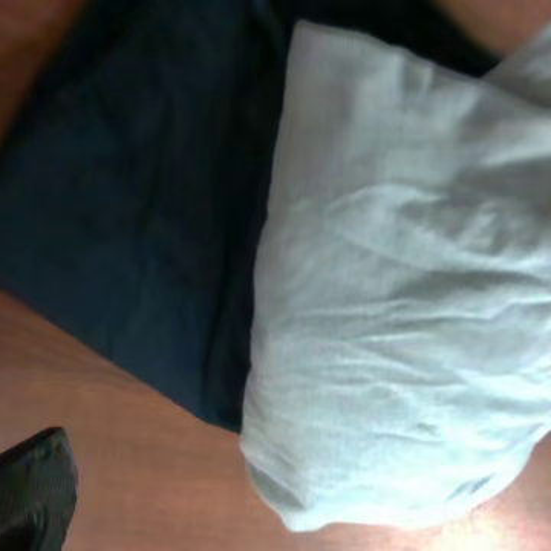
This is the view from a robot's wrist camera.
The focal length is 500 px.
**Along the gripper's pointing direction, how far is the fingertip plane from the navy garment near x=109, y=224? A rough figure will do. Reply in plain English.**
Along the gripper's pointing direction, the navy garment near x=109, y=224 lies ahead of the fingertips by 146 millimetres.

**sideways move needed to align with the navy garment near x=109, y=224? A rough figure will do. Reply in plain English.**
The lateral shift required before the jaws line up with the navy garment near x=109, y=224 is 97 millimetres left.

